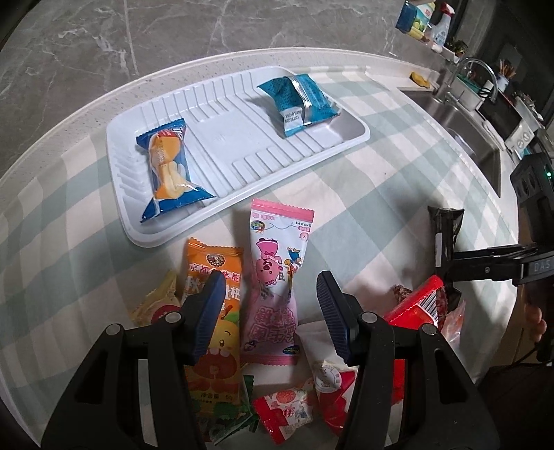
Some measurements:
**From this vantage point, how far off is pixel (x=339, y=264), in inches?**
6.8in.

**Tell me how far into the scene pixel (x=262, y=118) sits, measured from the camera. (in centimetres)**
25.3cm.

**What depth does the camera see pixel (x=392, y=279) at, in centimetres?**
17.1cm.

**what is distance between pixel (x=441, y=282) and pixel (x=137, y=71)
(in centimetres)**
38.1cm.

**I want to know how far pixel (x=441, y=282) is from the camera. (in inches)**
4.2in.

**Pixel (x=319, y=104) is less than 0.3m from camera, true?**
Yes.

